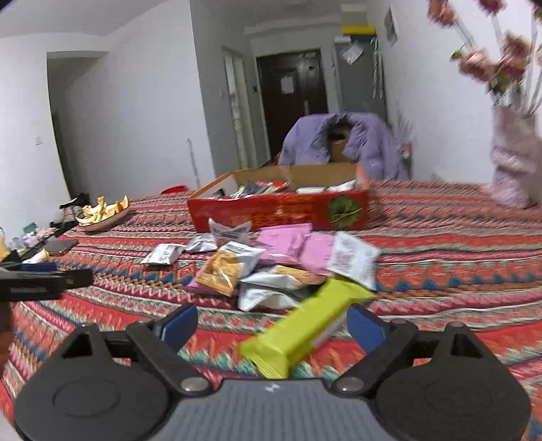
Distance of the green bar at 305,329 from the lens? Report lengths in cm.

It's 22.2 cm away.

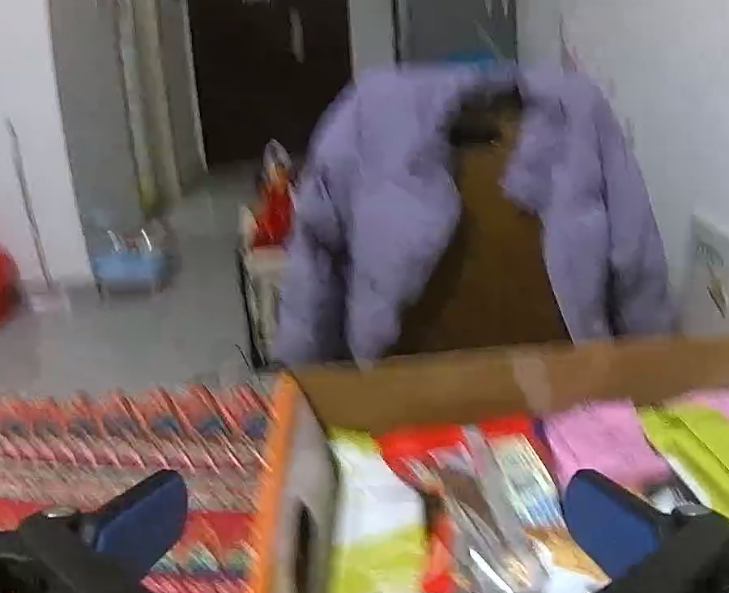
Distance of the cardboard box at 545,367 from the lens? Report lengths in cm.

It's 35.5 cm away.

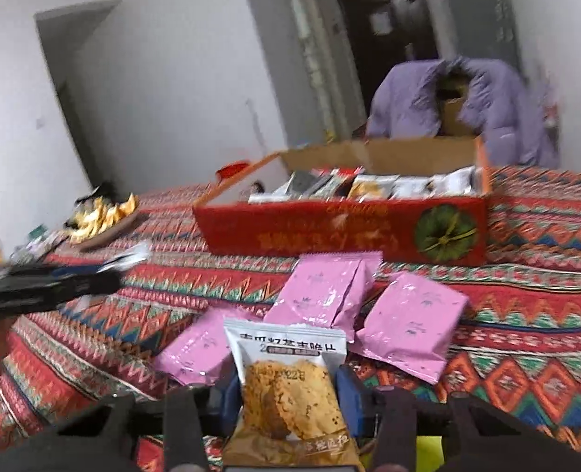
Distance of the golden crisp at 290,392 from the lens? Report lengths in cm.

It's 11.1 cm away.

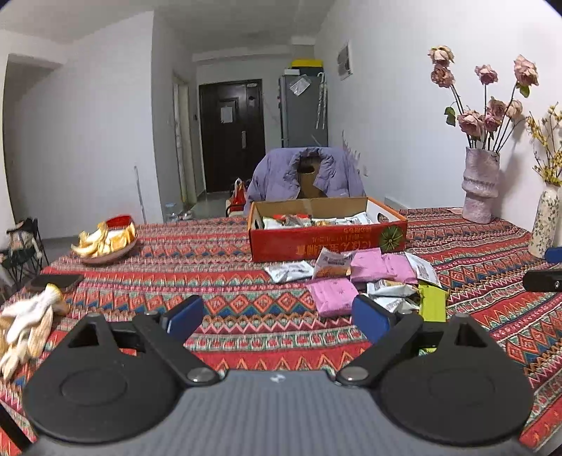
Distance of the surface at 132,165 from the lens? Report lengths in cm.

It's 252.8 cm away.

